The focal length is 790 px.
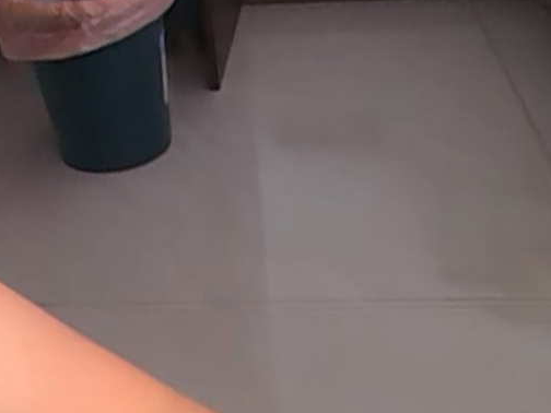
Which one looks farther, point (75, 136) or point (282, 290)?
point (75, 136)

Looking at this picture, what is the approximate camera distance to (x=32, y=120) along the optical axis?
174.4cm

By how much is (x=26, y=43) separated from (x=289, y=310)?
1.795 ft

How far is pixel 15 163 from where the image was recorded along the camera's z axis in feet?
5.982

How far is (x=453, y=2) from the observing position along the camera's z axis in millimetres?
1732

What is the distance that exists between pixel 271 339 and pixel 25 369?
69.4cm

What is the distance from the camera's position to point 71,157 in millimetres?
1294

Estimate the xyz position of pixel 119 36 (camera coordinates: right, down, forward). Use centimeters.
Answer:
(-21.4, -23.4, 108.8)

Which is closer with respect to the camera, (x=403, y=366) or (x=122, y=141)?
(x=403, y=366)

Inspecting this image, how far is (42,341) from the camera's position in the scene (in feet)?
1.059

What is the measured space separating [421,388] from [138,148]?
52.9 centimetres

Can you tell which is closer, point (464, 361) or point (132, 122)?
point (464, 361)

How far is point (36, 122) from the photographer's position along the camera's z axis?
1.755 metres

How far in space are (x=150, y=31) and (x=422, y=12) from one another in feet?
2.644

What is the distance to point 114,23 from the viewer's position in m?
1.078

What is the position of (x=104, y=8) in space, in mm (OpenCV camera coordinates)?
(-231, -268, 1069)

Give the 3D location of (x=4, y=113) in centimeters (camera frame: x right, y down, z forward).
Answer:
(-60.7, -21.0, 178.5)

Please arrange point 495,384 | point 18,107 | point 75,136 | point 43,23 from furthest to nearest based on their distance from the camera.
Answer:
point 18,107, point 75,136, point 43,23, point 495,384

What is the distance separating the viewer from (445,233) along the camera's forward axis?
1295 millimetres

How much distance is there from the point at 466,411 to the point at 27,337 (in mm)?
735

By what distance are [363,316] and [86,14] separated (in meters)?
0.547

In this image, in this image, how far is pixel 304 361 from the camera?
3.280ft

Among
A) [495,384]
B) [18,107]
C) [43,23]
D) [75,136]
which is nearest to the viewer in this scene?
[495,384]
